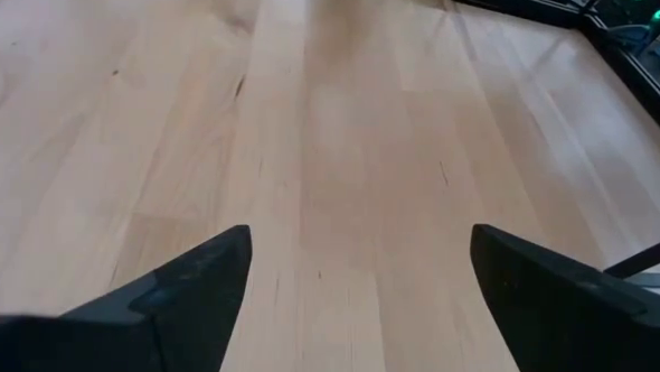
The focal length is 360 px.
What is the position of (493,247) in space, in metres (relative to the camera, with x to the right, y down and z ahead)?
(0.043, 0.016, 0.095)

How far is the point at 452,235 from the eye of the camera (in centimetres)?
24.9

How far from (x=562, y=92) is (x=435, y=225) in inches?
11.47

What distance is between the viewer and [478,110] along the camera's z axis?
13.83 inches

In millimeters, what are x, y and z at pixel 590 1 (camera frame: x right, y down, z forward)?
(387, -274, 540)

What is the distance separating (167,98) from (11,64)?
100mm

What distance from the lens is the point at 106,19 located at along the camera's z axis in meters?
0.288

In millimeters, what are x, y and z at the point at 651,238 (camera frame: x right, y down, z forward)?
(268, 43, 304)

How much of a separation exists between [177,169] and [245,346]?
113 mm

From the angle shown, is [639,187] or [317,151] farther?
[639,187]

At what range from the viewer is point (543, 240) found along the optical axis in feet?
0.884

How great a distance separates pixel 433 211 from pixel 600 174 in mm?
201

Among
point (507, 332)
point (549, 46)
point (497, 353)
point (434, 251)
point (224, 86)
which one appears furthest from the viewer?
point (549, 46)

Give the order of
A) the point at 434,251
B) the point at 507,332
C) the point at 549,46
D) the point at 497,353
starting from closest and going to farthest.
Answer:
the point at 507,332 < the point at 497,353 < the point at 434,251 < the point at 549,46

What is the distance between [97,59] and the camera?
0.259 metres

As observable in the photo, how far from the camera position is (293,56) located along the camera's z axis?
325 millimetres

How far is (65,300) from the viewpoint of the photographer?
16.4 centimetres

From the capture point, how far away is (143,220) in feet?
0.645

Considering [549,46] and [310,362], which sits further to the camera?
[549,46]

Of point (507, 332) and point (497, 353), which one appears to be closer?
point (507, 332)

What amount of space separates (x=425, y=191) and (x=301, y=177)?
0.305 ft

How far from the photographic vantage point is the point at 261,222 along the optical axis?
8.50 inches

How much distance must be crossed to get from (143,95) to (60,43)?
0.258 feet
